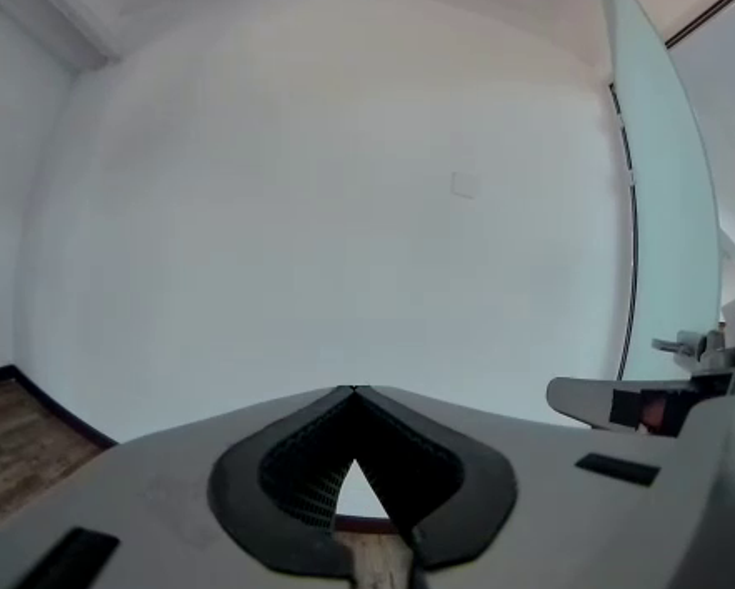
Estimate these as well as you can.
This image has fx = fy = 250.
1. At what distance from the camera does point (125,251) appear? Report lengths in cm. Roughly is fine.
Its depth is about 72 cm.
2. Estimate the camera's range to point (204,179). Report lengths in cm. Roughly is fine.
About 74 cm.
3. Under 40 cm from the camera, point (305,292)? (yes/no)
No.
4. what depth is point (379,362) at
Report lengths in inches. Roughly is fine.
33 in, roughly.
